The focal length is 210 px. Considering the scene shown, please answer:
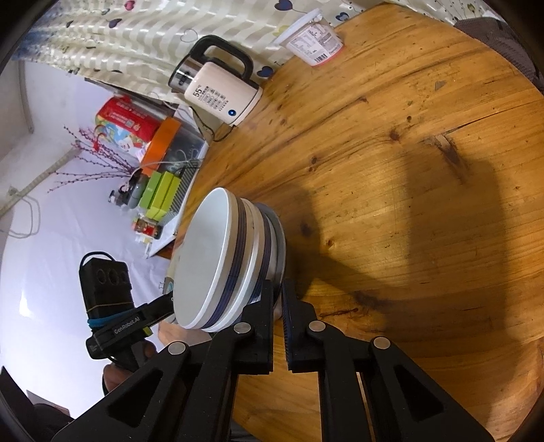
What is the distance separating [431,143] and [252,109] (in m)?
0.474

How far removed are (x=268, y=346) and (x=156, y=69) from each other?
81.9 cm

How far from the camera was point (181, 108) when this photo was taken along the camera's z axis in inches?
28.44

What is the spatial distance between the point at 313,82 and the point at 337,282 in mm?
319

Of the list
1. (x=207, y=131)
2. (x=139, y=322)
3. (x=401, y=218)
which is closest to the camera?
(x=401, y=218)

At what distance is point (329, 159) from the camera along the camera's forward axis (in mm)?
191

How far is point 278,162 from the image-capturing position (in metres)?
0.268

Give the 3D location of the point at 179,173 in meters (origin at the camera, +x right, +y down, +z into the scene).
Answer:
(-0.364, -0.228, 0.747)

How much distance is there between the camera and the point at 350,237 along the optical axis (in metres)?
0.146

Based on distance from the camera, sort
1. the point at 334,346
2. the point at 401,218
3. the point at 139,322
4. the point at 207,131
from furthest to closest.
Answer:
the point at 207,131 → the point at 139,322 → the point at 401,218 → the point at 334,346

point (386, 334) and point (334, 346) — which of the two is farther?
point (386, 334)

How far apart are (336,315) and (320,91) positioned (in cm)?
29.2

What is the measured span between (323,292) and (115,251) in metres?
1.368

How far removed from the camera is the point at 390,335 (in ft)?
0.318

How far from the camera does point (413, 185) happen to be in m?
0.116

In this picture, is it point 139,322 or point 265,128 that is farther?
point 265,128

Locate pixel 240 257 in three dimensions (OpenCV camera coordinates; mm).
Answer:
(-18, 16, 121)

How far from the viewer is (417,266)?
3.93 inches

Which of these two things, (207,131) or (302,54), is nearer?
(302,54)

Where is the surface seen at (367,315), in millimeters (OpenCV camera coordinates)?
(60, 53, 114)

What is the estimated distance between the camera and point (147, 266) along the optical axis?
1.176 meters

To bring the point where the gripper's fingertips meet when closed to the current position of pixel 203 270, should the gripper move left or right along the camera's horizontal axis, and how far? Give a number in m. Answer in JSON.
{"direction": "left", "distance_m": 0.062}

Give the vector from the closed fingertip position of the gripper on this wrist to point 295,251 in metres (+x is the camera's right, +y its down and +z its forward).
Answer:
(0.020, -0.018, 0.056)

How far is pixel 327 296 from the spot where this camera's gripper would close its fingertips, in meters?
0.043

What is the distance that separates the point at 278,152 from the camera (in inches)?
10.90

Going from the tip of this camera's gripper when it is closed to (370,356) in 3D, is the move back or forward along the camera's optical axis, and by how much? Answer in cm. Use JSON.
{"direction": "back", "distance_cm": 6.9}

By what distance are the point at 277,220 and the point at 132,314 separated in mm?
157
